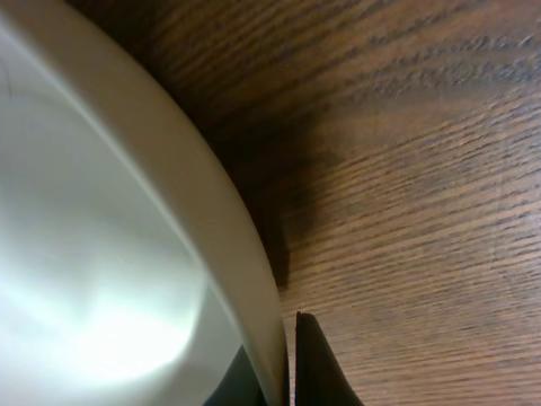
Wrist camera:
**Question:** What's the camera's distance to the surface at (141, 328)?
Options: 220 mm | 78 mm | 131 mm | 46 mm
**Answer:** 131 mm

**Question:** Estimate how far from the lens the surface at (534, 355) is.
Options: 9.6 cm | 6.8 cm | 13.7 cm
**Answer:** 9.6 cm

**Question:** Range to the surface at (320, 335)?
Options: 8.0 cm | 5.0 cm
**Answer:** 8.0 cm

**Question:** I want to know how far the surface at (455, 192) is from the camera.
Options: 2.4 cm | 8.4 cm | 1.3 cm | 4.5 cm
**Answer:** 8.4 cm

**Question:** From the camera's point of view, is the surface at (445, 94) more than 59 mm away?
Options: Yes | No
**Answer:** Yes

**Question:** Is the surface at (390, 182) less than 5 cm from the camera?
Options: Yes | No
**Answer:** No

